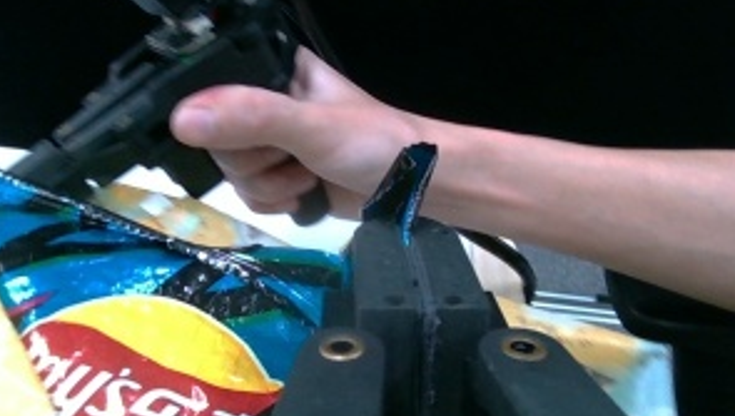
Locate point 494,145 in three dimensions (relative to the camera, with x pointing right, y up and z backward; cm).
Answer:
(5.8, 2.9, -25.3)

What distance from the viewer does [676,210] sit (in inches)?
10.13

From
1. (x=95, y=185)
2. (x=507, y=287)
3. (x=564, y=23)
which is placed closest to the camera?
(x=95, y=185)

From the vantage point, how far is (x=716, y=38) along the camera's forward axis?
3.763ft

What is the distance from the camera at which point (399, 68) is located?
1203 millimetres

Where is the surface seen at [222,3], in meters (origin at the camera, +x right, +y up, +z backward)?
(-0.055, 0.077, -0.204)

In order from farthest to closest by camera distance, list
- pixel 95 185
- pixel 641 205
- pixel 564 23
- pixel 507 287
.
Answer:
pixel 564 23 > pixel 507 287 > pixel 641 205 > pixel 95 185

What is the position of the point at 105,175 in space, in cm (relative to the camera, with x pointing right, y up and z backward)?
(-10.0, 1.2, -20.3)

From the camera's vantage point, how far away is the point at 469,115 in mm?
1267

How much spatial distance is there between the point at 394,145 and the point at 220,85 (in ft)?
0.24

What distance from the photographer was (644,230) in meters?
0.26

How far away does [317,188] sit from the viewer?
26.3 cm

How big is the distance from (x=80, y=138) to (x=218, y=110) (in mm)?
58

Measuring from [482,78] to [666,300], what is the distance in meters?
0.94

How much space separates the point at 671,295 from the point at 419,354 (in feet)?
1.04

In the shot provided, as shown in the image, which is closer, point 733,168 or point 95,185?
point 95,185

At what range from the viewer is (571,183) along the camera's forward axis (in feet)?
0.84

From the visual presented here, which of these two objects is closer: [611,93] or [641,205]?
[641,205]

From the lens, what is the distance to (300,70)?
0.23m

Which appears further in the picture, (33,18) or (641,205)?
(33,18)

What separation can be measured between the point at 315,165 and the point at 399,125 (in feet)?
0.13

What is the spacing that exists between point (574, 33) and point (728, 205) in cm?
99.5

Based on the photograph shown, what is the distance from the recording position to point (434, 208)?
267 mm
